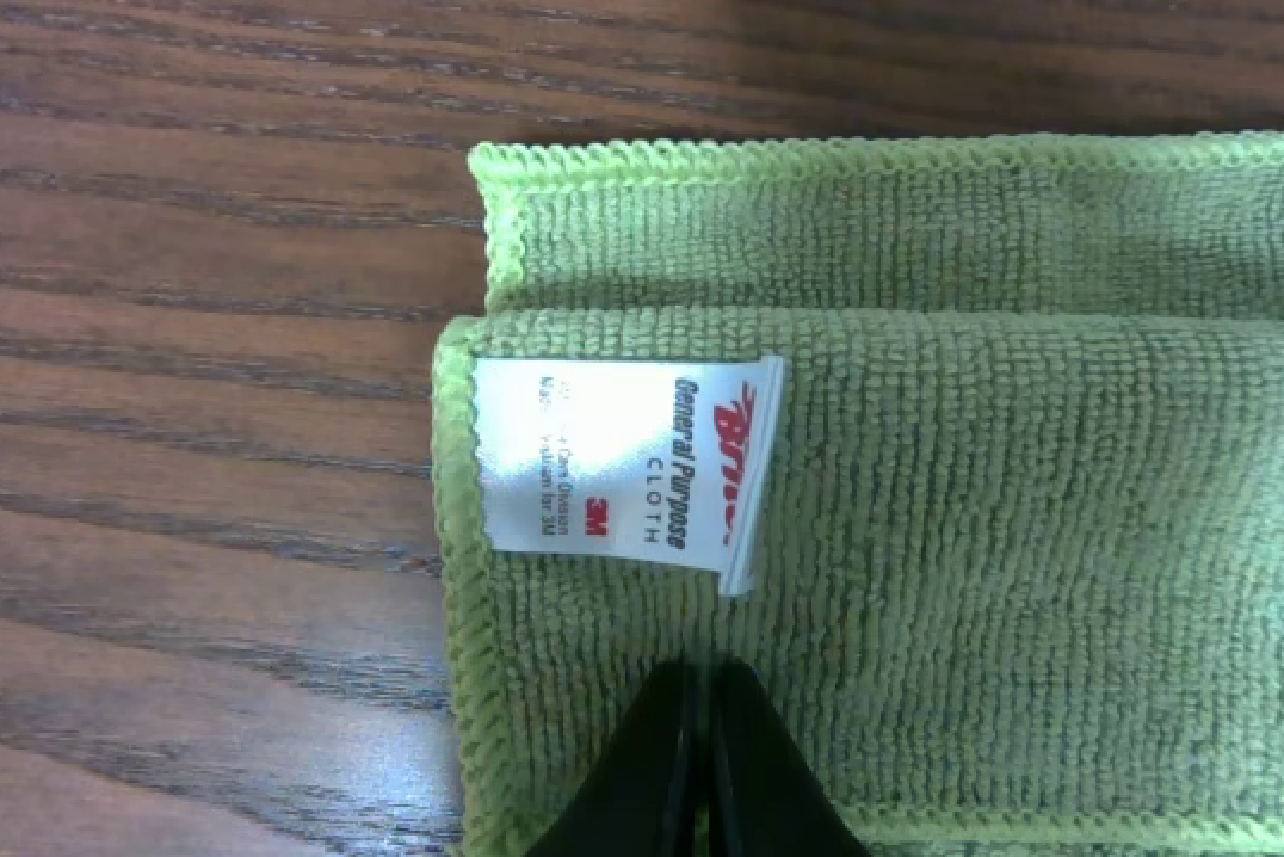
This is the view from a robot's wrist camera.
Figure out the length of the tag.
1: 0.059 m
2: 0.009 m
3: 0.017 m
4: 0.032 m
4
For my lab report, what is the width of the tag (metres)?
0.022 m.
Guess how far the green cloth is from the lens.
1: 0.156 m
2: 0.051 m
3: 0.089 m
3
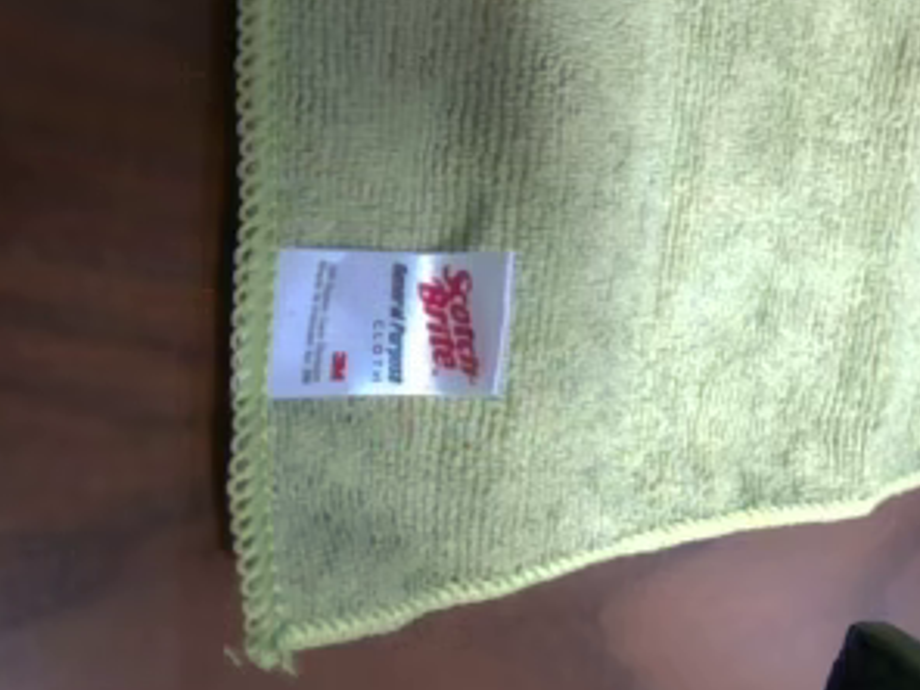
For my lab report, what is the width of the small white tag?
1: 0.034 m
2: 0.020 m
2
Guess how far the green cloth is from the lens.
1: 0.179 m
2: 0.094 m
1
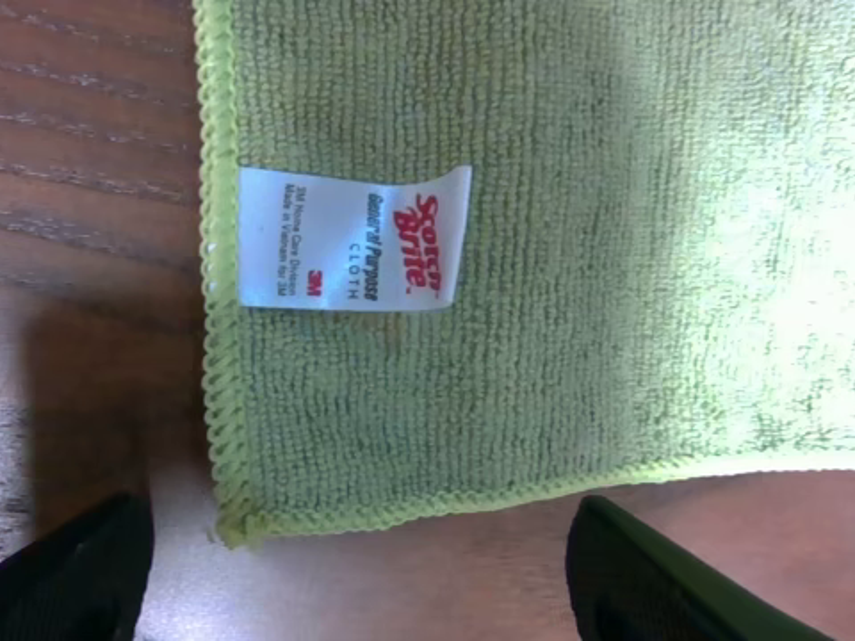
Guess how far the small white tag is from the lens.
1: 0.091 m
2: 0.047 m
1
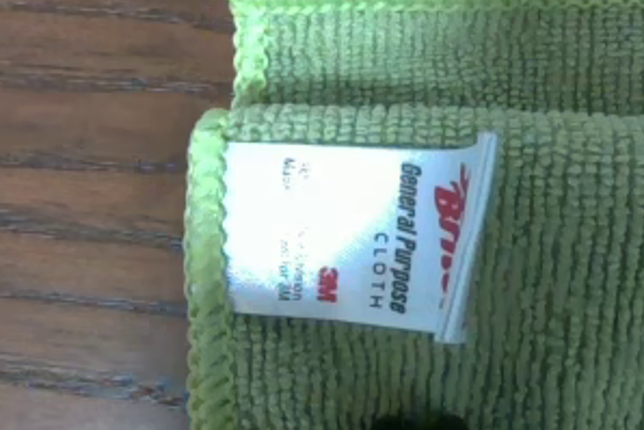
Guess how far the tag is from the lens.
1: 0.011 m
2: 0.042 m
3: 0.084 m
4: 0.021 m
3
